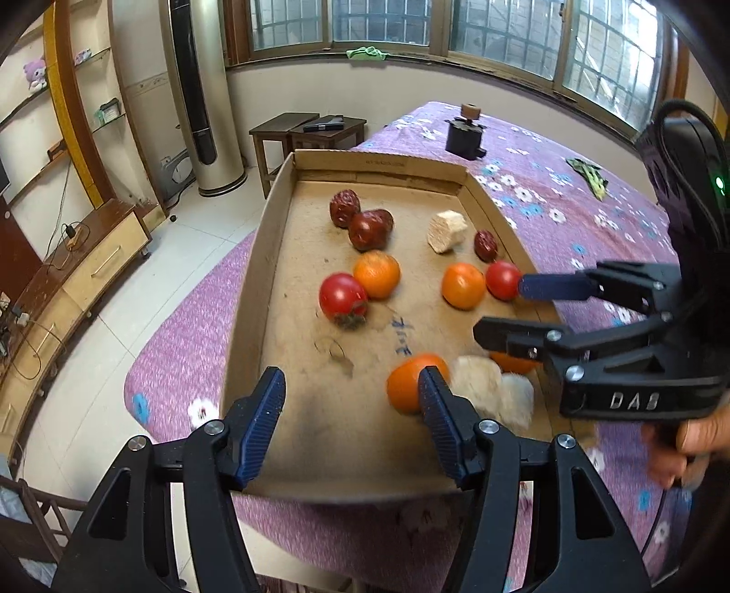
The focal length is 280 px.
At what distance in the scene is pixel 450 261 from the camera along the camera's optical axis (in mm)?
230

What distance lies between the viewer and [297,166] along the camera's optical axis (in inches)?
10.90

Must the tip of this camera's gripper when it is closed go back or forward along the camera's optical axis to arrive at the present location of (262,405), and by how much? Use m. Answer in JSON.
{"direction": "back", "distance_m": 0.042}

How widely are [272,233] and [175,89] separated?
1.800 meters

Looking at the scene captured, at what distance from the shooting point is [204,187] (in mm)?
1674

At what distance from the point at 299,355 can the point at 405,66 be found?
1.494m

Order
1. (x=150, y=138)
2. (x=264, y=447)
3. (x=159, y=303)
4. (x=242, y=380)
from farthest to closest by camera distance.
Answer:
(x=150, y=138) > (x=159, y=303) > (x=242, y=380) > (x=264, y=447)

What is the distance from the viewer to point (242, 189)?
173.7 cm

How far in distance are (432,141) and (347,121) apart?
1120mm

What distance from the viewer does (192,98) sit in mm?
1139

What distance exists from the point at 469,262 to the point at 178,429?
0.863 ft

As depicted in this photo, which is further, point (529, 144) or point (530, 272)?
point (529, 144)

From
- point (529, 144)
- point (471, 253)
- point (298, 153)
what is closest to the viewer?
point (471, 253)

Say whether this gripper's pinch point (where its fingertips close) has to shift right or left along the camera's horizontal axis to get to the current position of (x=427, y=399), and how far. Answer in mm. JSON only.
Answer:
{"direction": "right", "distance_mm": 30}

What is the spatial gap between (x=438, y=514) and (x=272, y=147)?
1780mm

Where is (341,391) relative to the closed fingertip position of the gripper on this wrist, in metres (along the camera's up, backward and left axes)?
(-0.018, -0.023, 0.005)

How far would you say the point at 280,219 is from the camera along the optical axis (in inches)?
8.96

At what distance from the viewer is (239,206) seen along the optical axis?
161.7 centimetres

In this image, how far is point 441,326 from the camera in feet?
0.612

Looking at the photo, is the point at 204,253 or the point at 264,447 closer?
the point at 264,447

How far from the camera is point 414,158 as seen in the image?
27.8 cm

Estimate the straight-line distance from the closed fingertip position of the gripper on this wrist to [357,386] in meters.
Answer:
0.030

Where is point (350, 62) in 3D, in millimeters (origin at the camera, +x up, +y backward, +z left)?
(1257, -1099, 6)

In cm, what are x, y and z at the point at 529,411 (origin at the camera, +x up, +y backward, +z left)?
(-6.2, -12.4, -9.9)

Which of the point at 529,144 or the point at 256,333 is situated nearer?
the point at 256,333

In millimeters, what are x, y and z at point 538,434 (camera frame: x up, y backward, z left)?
(-90, -141, -125)

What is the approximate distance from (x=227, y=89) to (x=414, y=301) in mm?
2138
